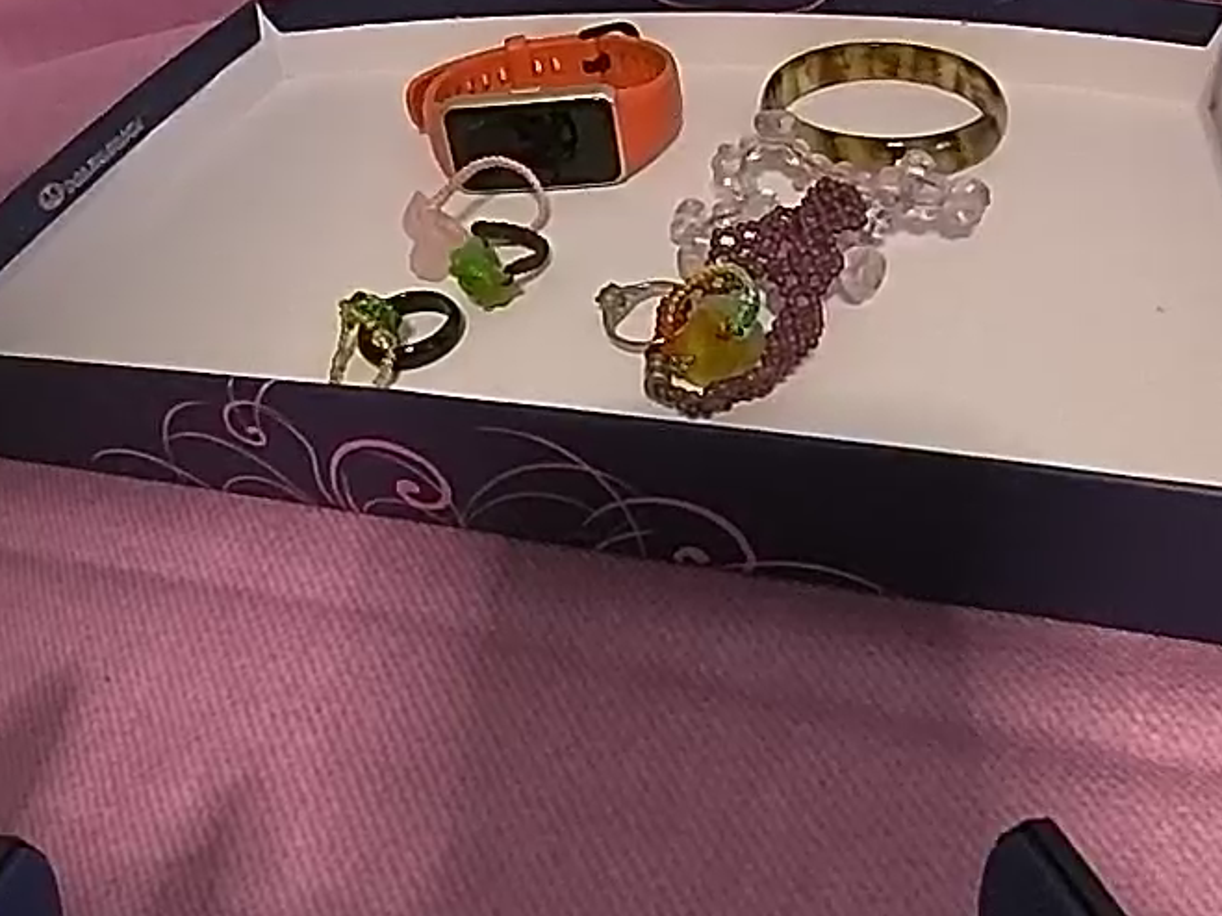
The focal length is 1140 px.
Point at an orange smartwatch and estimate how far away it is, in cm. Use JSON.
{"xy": [547, 119], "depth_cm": 25.0}
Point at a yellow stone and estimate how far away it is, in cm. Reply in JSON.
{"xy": [705, 342], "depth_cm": 19.8}
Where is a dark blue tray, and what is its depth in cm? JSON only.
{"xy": [696, 527], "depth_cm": 16.9}
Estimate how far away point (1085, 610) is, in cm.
15.0
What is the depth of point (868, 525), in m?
0.155
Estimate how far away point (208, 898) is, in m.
0.152
